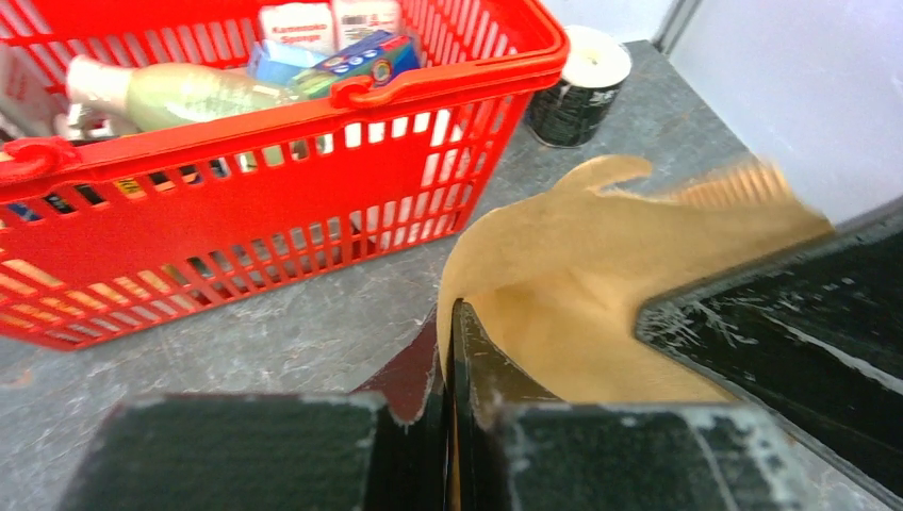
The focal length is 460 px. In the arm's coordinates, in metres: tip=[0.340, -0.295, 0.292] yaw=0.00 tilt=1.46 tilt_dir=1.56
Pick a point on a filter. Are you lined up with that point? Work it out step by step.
Filter: at (569, 106)
Going straight down, the gripper lands at: (453, 314)
Offset right in the image ≈ 0.154 m
Offset up in the image ≈ 0.367 m
Image right, in the arm's axes = (cos(yaw), sin(yaw)) = (cos(0.00), sin(0.00)) = (1.000, 0.000)
Image up, in the arm's axes = (-sin(yaw), cos(yaw)) = (0.000, 1.000)
Move = offset right × image right + offset up × image up = 0.154 × (1.000, 0.000) + 0.367 × (0.000, 1.000) = (0.154, 0.367) m
Target = tip + move = (0.340, -0.295) + (0.154, 0.367) = (0.494, 0.072) m
Distance to move = √(0.154² + 0.367²) = 0.398 m
Lined up (within 0.02 m)? 0.398 ≥ 0.02, so no
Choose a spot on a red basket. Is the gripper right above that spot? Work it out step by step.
Red basket: at (174, 242)
Going straight down, the gripper lands at: (453, 314)
Offset right in the image ≈ -0.175 m
Offset up in the image ≈ 0.111 m
Image right, in the arm's axes = (cos(yaw), sin(yaw)) = (cos(0.00), sin(0.00)) = (1.000, 0.000)
Image up, in the arm's axes = (-sin(yaw), cos(yaw)) = (0.000, 1.000)
Move = offset right × image right + offset up × image up = -0.175 × (1.000, 0.000) + 0.111 × (0.000, 1.000) = (-0.175, 0.111) m
Target = tip + move = (0.340, -0.295) + (-0.175, 0.111) = (0.165, -0.184) m
Distance to move = √((-0.175)² + 0.111²) = 0.207 m
Lined up (within 0.02 m)? 0.207 ≥ 0.02, so no
